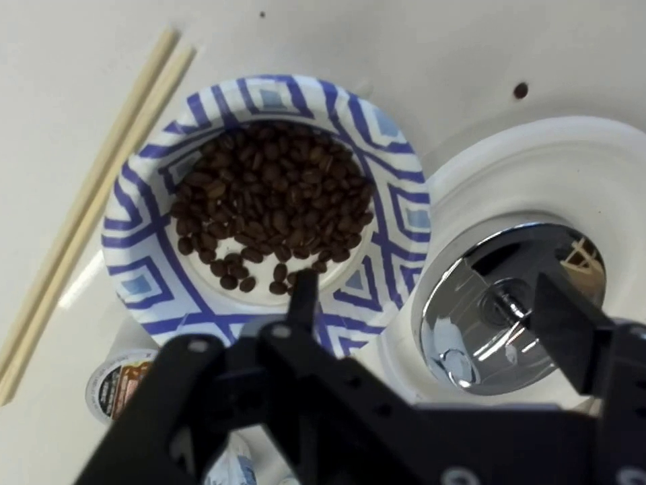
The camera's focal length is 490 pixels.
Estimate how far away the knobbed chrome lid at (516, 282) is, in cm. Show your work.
Actual span ≈ 12.6 cm
Endpoints: (446, 380), (561, 221)
Apparent span = √((561 − 446)² + (380 − 221)²) = 196 px
Depth = focal length × actual span / apparent span = 490 × 12.6 / 196 = 31.5 cm
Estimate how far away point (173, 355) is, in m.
0.108
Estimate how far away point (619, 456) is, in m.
0.073
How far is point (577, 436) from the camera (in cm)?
8.8
